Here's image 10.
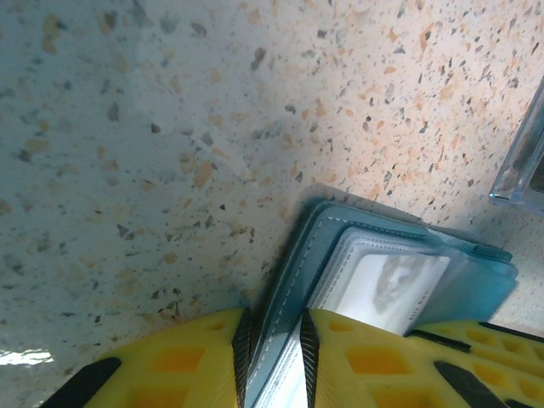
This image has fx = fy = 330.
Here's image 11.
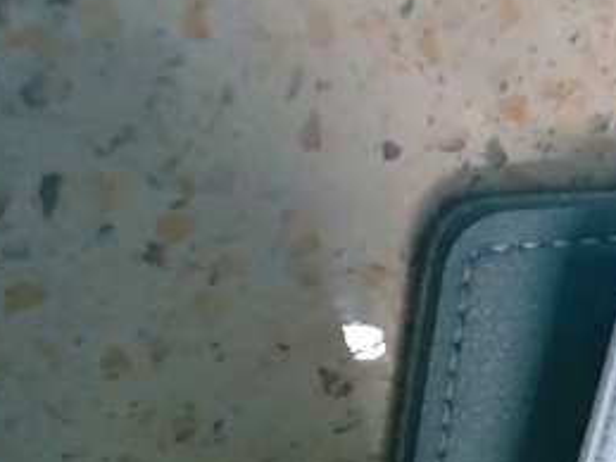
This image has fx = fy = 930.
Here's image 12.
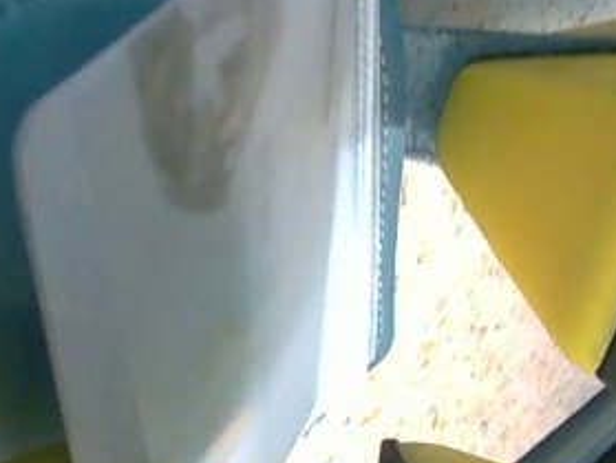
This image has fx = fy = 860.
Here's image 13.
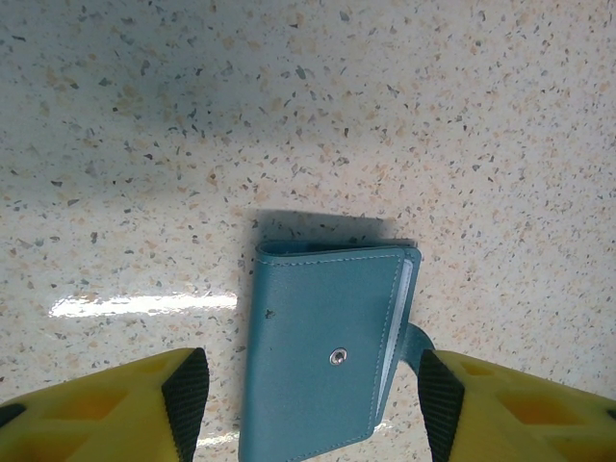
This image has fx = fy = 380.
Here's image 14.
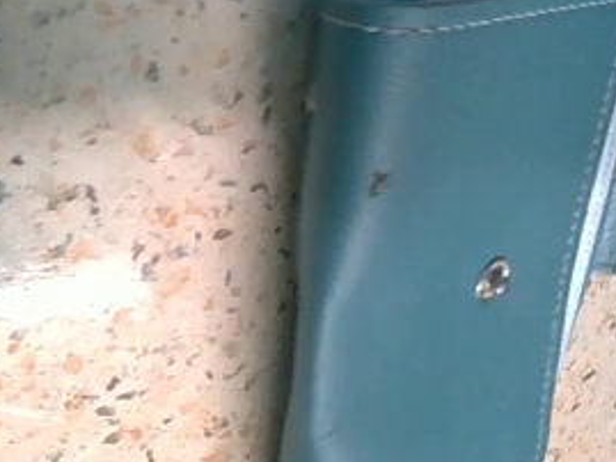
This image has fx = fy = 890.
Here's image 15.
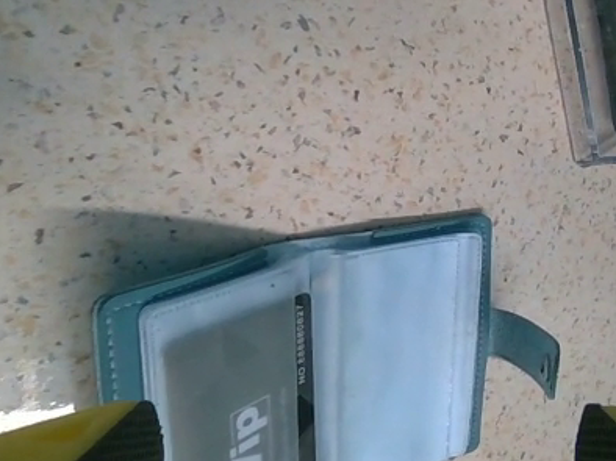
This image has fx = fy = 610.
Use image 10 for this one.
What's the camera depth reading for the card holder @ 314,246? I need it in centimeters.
8.8

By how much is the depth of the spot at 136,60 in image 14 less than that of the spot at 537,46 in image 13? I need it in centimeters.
5.9

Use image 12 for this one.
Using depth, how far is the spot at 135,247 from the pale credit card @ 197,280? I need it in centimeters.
1.3

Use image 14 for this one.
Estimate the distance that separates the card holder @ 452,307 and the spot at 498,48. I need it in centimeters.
4.5

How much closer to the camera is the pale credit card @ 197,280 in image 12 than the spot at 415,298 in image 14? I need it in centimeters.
5.6

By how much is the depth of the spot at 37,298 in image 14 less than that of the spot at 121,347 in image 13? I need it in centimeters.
3.5

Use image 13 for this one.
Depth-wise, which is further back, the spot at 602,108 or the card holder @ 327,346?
spot at 602,108

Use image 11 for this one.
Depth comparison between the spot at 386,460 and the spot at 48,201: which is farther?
spot at 386,460

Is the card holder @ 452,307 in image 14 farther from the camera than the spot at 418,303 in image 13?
nope

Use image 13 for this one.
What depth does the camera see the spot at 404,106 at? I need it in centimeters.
15.9

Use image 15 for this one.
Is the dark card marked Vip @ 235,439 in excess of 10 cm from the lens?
yep

